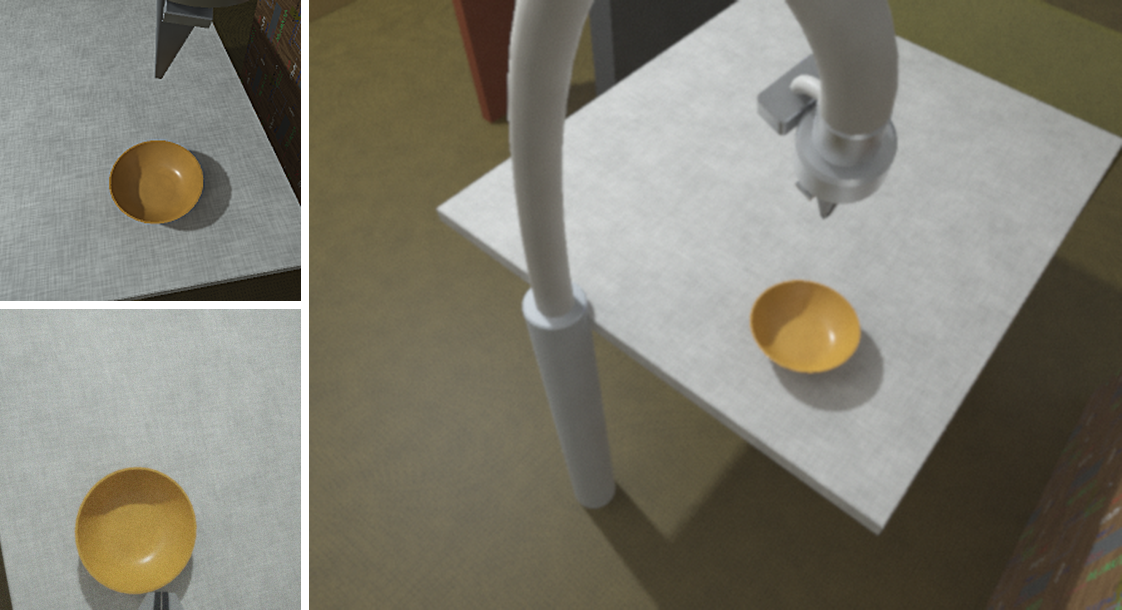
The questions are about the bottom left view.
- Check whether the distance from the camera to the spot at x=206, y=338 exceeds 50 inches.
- no
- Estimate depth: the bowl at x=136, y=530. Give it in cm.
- 44.1 centimetres
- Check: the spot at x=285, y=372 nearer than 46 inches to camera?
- yes
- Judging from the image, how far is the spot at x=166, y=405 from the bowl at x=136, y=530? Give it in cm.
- 19.0 centimetres
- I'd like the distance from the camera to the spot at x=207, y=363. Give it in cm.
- 52.1 centimetres
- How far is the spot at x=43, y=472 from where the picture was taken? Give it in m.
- 0.428 metres
